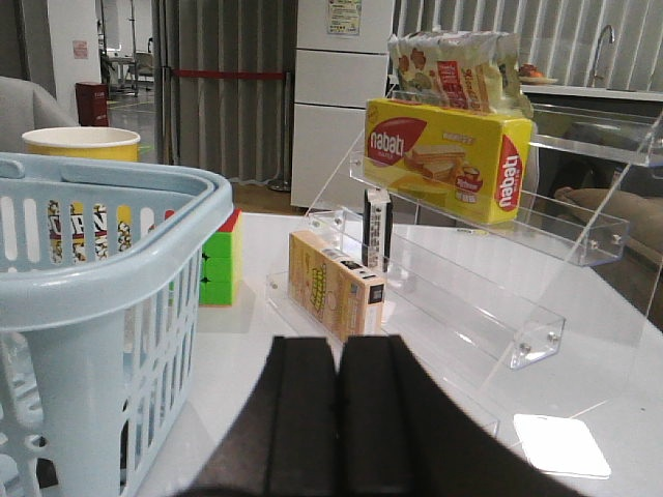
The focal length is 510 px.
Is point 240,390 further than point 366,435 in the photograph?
Yes

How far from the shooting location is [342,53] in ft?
10.413

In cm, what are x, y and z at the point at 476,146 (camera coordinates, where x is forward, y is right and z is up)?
(44.4, 12.8, 7.8)

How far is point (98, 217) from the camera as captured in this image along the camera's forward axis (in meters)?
0.409

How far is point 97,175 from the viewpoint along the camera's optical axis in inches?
15.77

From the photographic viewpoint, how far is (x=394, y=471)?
2.96 inches

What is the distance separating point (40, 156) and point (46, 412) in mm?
244

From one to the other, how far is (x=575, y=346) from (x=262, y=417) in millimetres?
549

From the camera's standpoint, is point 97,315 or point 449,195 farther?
point 449,195

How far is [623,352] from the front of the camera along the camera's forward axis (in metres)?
0.546

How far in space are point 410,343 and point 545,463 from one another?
0.173 m

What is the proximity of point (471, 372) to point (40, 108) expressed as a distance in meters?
1.580

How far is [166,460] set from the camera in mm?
362

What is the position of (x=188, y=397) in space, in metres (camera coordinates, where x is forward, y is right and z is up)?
(0.427, -0.117, -0.134)

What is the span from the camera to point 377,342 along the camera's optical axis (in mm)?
111

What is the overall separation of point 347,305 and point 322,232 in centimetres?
12.4

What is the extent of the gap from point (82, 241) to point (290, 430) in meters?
0.386

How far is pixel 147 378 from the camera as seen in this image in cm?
30.4

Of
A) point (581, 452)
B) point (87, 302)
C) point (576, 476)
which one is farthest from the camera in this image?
point (581, 452)

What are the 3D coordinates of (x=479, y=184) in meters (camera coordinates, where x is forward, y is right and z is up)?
(0.448, 0.132, 0.045)

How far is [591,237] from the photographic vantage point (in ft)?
1.217

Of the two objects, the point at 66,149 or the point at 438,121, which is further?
the point at 66,149

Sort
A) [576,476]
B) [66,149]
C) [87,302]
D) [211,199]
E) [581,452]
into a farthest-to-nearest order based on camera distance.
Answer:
1. [66,149]
2. [581,452]
3. [576,476]
4. [211,199]
5. [87,302]
